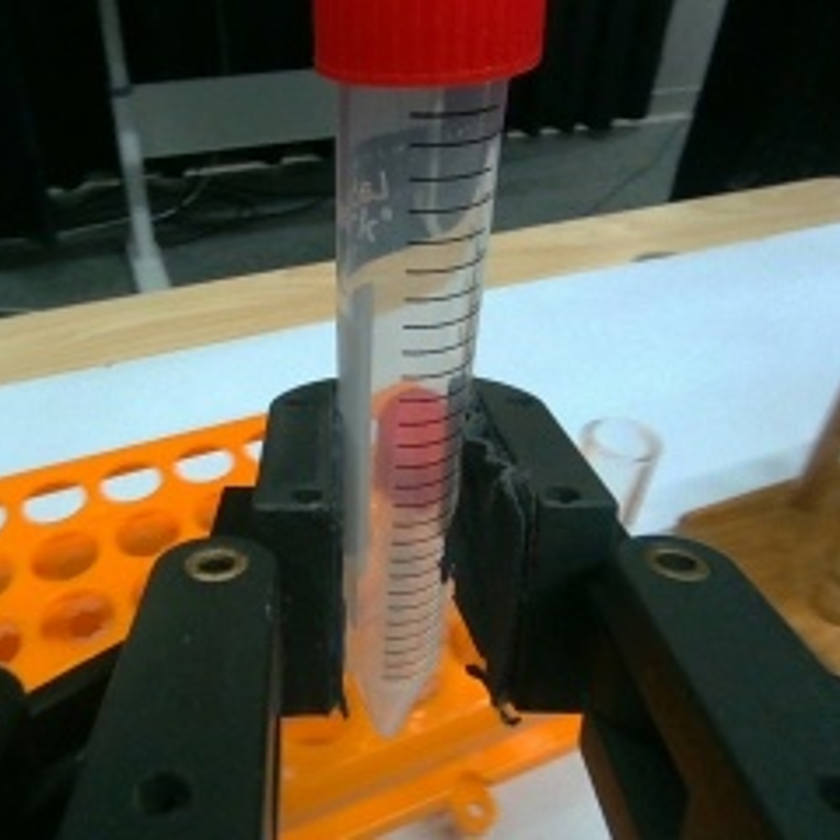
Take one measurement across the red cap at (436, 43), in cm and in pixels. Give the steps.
Physical size ≈ 1.9 cm
Endpoints: (316, 43), (540, 43)
Size in the image = 540 - 316 = 224 px
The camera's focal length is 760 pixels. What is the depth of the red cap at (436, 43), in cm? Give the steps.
Depth = focal length * physical size / size in the image = 760 * 1.9 / 224 = 6.4 cm
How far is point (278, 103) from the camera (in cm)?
165.0
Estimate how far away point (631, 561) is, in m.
0.07
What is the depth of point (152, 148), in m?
1.62
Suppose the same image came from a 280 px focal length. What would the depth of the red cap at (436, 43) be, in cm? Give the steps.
Depth = focal length * physical size / size in the image = 280 * 1.9 / 224 = 2.4 cm
